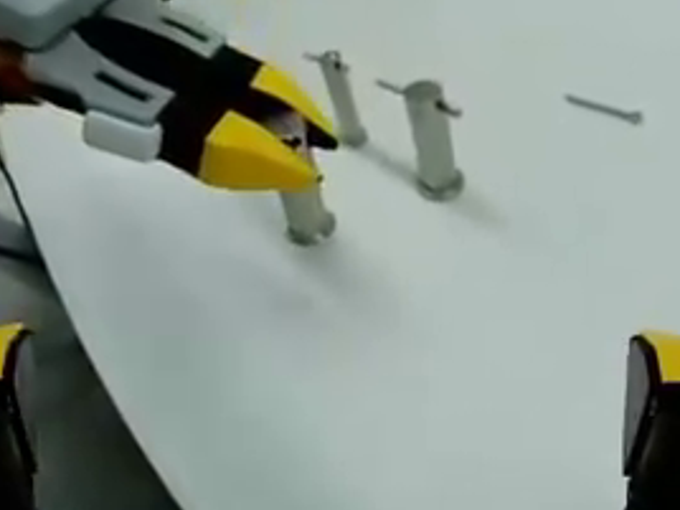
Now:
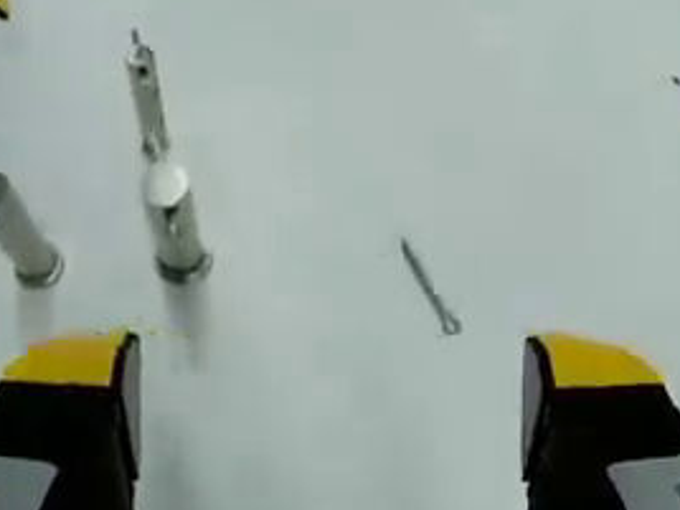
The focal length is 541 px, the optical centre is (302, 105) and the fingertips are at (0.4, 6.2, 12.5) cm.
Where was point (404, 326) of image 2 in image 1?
[607, 135]
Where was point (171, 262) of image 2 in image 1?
[434, 184]
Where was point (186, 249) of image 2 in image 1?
[443, 172]
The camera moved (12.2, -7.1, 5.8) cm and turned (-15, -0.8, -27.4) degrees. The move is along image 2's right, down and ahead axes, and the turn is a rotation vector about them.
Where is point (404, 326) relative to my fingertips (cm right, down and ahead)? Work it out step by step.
In image 1: (607, 135)
Lens distortion: too large to triangulate
Depth by eye ≈ 22.1 cm
Right of the camera ≈ 4.5 cm
Down from the camera ≈ 9.8 cm
From the fingertips = (right, down, depth) - fingertips = (4.5, 9.8, 22.1) - (0.4, 6.2, 12.5) = (4.1, 3.6, 9.6) cm
Would closing now pinch that exact spot? no
